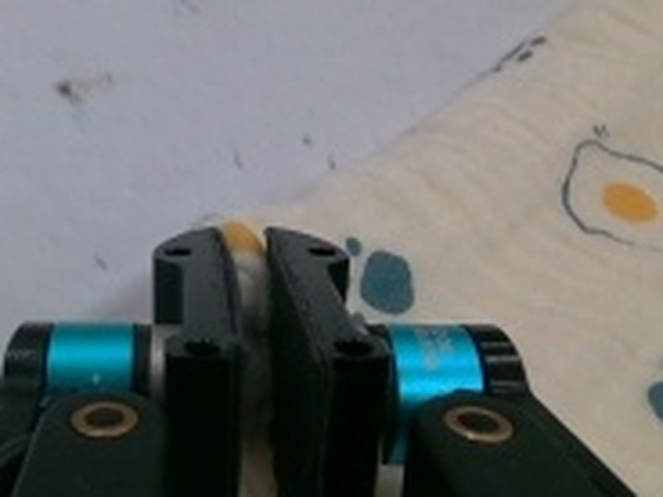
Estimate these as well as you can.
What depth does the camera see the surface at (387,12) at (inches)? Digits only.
8.1
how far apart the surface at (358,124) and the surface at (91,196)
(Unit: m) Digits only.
0.063
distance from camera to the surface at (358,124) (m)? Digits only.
0.179
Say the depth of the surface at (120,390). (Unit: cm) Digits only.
8.0
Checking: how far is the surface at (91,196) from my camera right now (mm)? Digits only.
147
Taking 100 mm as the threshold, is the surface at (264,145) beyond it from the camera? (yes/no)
Yes.
